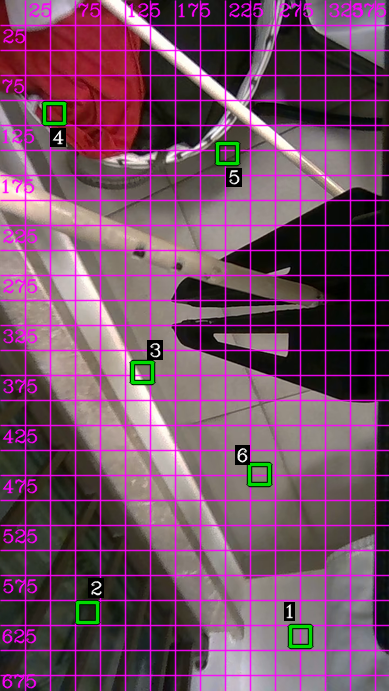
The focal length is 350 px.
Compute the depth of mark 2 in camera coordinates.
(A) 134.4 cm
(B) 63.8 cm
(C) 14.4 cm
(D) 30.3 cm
B
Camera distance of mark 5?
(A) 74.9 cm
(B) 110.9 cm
A
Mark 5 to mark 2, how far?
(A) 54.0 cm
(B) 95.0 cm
B
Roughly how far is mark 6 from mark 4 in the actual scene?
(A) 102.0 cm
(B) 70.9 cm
A
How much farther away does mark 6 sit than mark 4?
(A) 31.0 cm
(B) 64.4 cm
B
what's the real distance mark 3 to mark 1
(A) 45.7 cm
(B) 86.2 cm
B
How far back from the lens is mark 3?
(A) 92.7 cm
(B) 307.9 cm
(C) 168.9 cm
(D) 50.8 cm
A
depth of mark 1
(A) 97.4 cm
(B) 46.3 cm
A
